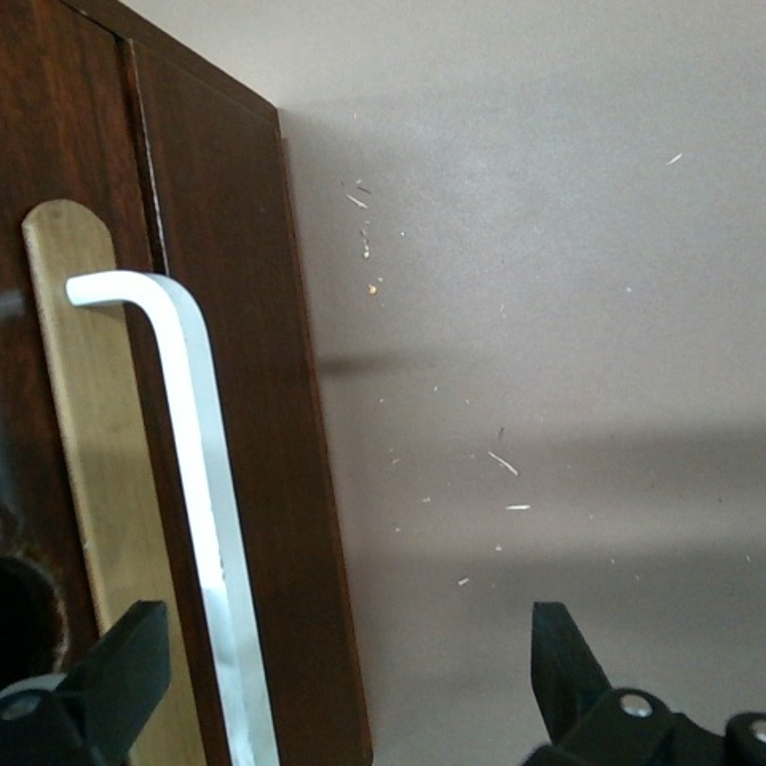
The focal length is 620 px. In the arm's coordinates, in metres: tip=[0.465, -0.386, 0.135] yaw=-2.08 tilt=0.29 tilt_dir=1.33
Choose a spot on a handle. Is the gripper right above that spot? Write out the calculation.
Handle: at (203, 463)
Going straight down, the gripper lands at: (452, 470)
Offset right in the picture ≈ -0.034 m
Offset up in the picture ≈ 0.045 m
Picture right, in the arm's axes = (cos(yaw), sin(yaw)) = (cos(-2.08), sin(-2.08)) = (-0.487, -0.873)
Picture up, in the arm's axes = (-sin(yaw), cos(yaw)) = (0.873, -0.487)
Move = offset right × picture right + offset up × picture up = -0.034 × (-0.487, -0.873) + 0.045 × (0.873, -0.487) = (0.056, 0.008) m
Goal = tip + move = (0.465, -0.386) + (0.056, 0.008) = (0.521, -0.378) m
Length of the move = √(0.056² + 0.008²) = 0.057 m
Lined up (within 0.02 m)? 0.057 ≥ 0.02, so no
